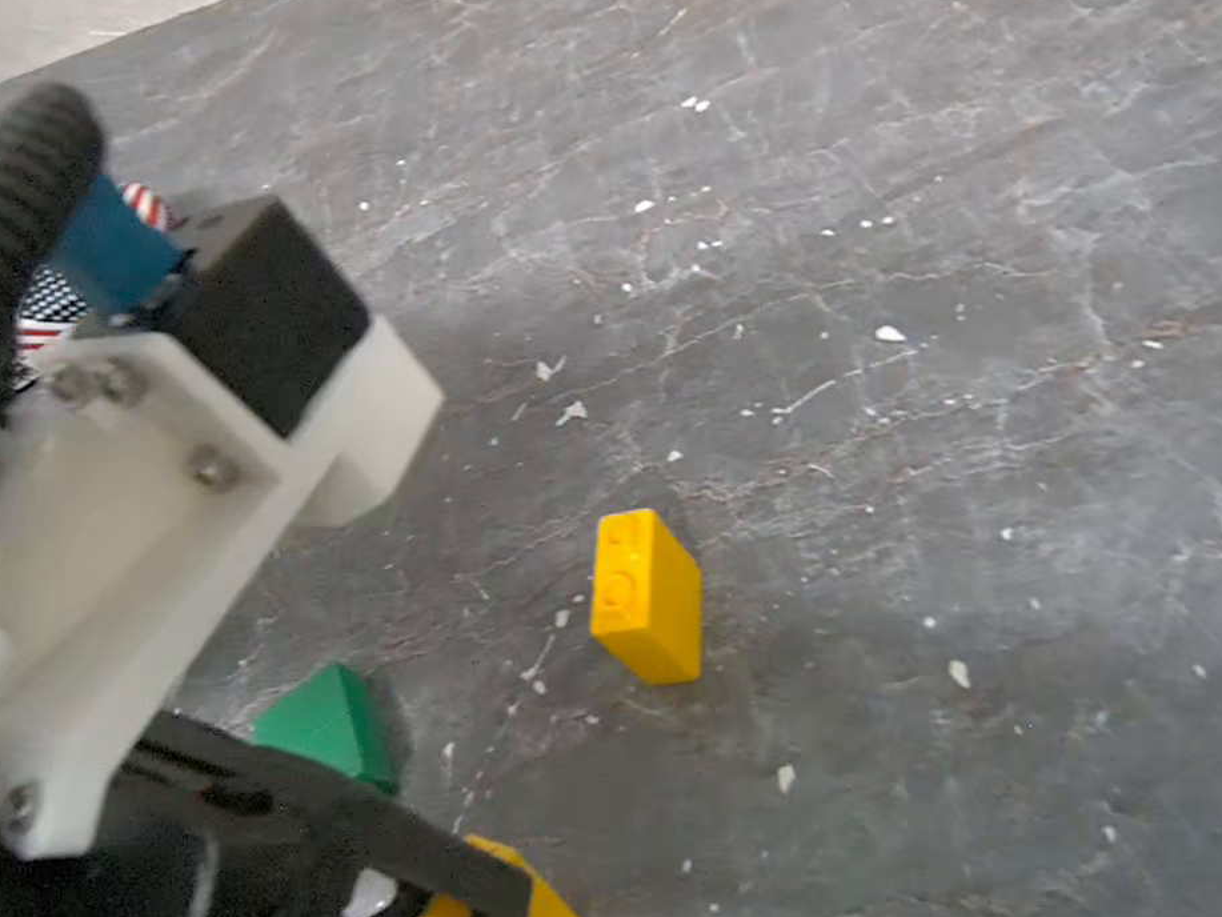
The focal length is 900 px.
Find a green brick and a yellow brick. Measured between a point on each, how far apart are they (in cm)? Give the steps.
Green brick: pixel (321, 720), depth ≈ 26.5 cm
Yellow brick: pixel (641, 564), depth ≈ 22.8 cm
Gap in the image plane ≈ 10.9 cm
Depth gap = 26.5 - 22.8 = 3.7 cm
Total distance = √(gap in the image plane² + depth gap²) = √(10.9² + 3.7²) = 11.5 cm
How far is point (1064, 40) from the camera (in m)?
0.323
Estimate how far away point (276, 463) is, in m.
0.127
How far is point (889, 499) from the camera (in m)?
0.258
